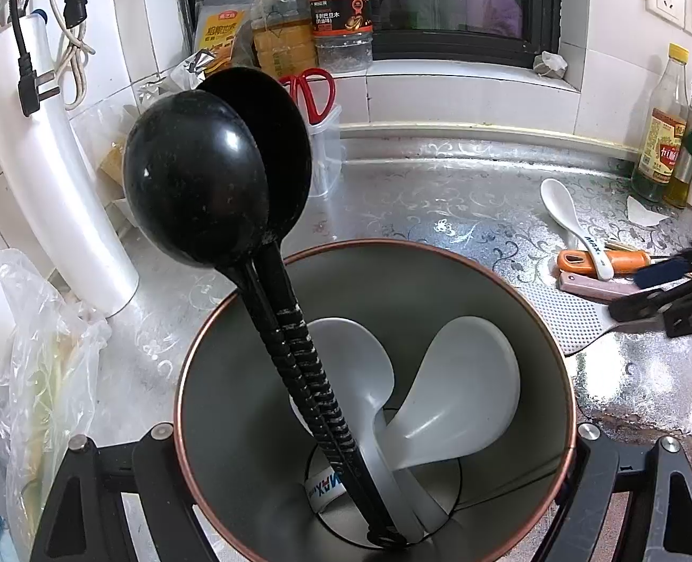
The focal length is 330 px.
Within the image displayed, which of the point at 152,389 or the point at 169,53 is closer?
the point at 152,389

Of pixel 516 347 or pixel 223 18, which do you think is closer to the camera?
pixel 516 347

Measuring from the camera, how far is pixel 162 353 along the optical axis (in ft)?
0.79

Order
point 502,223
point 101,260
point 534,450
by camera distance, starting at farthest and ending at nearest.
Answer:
point 502,223 → point 101,260 → point 534,450

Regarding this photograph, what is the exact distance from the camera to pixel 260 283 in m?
0.08

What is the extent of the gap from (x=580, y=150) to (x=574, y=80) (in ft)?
0.35

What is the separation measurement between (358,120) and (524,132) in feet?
0.75

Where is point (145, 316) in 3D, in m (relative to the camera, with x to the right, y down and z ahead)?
(-0.195, 0.034, 0.274)

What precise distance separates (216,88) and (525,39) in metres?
0.54

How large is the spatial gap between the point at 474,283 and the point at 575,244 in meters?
0.26

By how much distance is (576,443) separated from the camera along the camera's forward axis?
6.5cm

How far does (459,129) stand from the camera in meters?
0.38

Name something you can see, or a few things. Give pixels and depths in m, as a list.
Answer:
- cup (539, 330): 0.087 m

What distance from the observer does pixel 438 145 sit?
1.305 ft

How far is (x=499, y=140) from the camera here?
378 mm

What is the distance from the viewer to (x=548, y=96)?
1.071 feet

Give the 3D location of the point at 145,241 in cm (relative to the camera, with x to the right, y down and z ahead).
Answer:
(-26.2, -5.0, 36.7)

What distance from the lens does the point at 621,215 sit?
0.981 feet
